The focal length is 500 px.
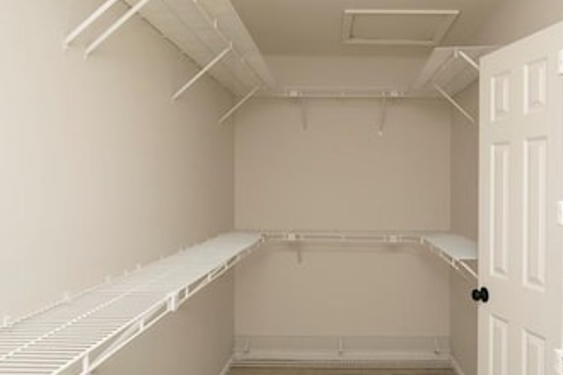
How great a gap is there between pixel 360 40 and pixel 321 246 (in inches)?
62.9

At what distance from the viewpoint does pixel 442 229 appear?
3.86m

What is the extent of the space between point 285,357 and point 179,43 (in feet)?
8.27

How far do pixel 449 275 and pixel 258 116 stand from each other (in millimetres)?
1943

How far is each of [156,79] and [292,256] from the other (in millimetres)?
2082

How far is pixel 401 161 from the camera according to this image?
3.89 meters

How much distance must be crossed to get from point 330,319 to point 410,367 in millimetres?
708

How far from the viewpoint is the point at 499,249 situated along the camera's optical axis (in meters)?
2.16

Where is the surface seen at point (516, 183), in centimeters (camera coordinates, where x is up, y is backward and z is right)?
(2, -203, 99)

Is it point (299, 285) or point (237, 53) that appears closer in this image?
point (237, 53)

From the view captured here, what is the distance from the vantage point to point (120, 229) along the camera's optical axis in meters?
2.02

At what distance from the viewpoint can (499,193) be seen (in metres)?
2.16

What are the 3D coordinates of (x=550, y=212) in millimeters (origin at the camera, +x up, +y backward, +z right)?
(-94, -1812, 1023)

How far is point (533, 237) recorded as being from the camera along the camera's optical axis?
1.92 meters

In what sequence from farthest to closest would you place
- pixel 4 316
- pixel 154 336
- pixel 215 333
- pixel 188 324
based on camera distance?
pixel 215 333, pixel 188 324, pixel 154 336, pixel 4 316

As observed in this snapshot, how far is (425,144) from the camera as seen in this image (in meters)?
3.87

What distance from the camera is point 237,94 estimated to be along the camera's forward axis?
377 cm

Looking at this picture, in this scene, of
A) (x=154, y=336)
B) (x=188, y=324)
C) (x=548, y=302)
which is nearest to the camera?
(x=548, y=302)

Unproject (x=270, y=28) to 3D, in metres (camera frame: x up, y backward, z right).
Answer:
(1.03, -3.29, -0.06)

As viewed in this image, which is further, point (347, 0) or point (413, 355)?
point (413, 355)

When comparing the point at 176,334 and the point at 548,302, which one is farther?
the point at 176,334

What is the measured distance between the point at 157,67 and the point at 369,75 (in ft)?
6.53

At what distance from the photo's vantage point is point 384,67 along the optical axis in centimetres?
385
